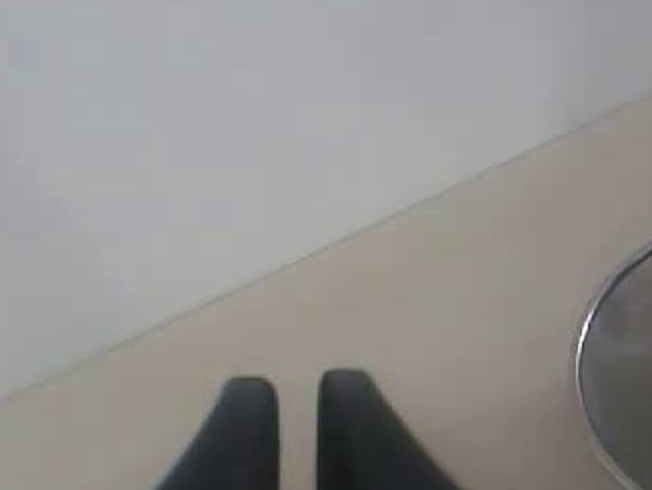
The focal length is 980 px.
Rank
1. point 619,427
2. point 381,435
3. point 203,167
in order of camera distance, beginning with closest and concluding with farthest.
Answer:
1. point 381,435
2. point 619,427
3. point 203,167

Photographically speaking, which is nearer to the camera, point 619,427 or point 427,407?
point 619,427

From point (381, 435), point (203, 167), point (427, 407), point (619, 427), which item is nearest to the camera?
point (381, 435)

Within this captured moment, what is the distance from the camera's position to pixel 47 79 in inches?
26.38

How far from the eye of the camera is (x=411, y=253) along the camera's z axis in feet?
2.44

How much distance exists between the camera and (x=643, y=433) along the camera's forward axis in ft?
1.70

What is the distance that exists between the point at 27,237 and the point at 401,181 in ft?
0.95

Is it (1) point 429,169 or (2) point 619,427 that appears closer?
(2) point 619,427

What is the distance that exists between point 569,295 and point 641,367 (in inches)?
4.13

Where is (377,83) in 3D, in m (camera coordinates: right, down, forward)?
(0.037, -0.119, 0.719)

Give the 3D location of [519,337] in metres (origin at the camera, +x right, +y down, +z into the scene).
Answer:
(0.123, 0.059, 0.638)

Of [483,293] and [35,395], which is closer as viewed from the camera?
[483,293]

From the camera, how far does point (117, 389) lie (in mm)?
770

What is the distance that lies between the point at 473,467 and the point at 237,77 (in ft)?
1.02

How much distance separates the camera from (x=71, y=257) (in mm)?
758

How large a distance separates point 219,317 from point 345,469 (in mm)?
700

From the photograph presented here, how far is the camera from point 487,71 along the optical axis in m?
0.73

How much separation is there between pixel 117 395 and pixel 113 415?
0.02 metres

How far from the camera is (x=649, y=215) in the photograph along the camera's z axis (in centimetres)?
67.0

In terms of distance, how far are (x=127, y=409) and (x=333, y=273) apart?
188 millimetres

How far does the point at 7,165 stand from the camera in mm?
702

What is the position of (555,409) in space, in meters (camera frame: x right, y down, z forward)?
(0.134, 0.096, 0.586)

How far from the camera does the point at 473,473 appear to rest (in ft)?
1.89
